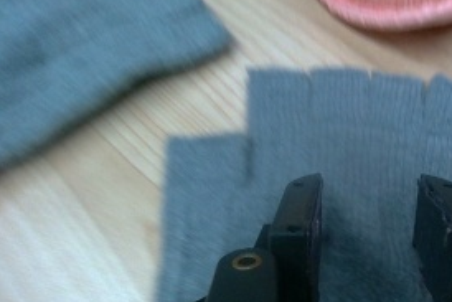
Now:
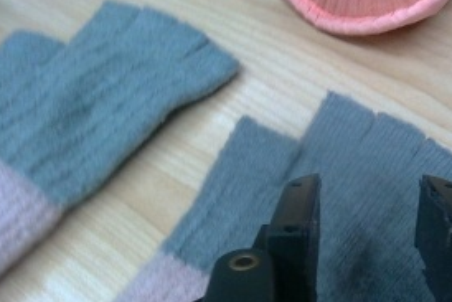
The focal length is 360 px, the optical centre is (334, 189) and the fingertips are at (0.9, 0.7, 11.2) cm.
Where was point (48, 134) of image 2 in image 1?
out of view
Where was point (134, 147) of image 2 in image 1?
[83, 114]
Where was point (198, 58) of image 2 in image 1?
[186, 23]
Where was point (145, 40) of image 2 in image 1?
out of view
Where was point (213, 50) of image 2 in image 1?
[205, 17]
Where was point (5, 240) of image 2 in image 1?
out of view
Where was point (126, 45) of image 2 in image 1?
out of view
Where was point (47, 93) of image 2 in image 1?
[1, 30]
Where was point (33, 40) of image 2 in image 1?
out of view
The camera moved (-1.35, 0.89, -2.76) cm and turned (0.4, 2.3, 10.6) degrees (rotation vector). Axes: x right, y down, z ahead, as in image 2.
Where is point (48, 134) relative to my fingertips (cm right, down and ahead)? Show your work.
Match in image 1: out of view, so can't triangulate
Depth by eye ≈ 15.2 cm
Right of the camera = (x - centre x) * depth / focal length = (48 - 334) * 15.2 / 360 = -12.1 cm
Down from the camera = (y - centre y) * depth / focal length = (134 - 189) * 15.2 / 360 = -2.3 cm
From the fingertips = (right, down, depth) - fingertips = (-12.1, -2.3, 15.2) - (0.9, 0.7, 11.2) = (-13.0, -3.0, 4.0) cm
Between the fingers? no
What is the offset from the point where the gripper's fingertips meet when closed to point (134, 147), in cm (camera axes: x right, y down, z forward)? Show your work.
Match in image 1: (83, 114)
Lens distortion: small
With the camera's turn undone = (83, 114) rotated by (-0.4, -2.3, -10.6) degrees = (52, 165)
Disparity in x = 52 - 134 = -82 px
Pixels from centre = 52 - 334 = -282 px
Depth = (focal length * move right - pixels from centre * move ahead) / disparity = (360 * (-1.35) - (-282) * (-2.76)) / (-82) = (-486 - 778.32) / (-82) = -1264.32 / (-82) = 15.4 cm
Right of the camera = (x - centre x) * depth / focal length = (134 - 334) * 15.4 / 360 = -8.6 cm
Down from the camera = (y - centre y) * depth / focal length = (147 - 189) * 15.4 / 360 = -1.8 cm
From the fingertips = (right, down, depth) - fingertips = (-8.6, -1.8, 15.4) - (0.9, 0.7, 11.2) = (-9.5, -2.5, 4.2) cm
Between the fingers? no
